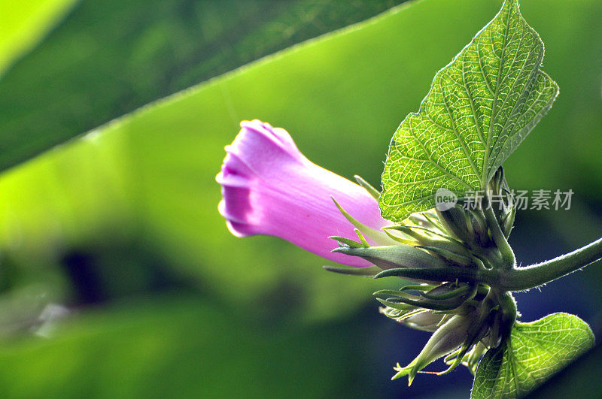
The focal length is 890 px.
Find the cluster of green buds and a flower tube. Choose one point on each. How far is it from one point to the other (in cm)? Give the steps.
Cluster of green buds: pixel (448, 276), depth ~ 17.1 cm
Flower tube: pixel (291, 195), depth ~ 18.1 cm
Difference across the image ~ 3.4 cm
Depth difference = 18.1 - 17.1 = 1.0 cm
Total distance = sqrt(difference across the image**2 + depth difference**2) = sqrt(3.4**2 + 1.0**2) = 3.5 cm
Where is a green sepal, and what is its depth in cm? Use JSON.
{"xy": [394, 256], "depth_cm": 17.3}
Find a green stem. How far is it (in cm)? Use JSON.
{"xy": [498, 236], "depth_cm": 17.4}
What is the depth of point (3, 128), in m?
0.168
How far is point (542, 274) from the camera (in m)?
0.160
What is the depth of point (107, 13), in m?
0.162
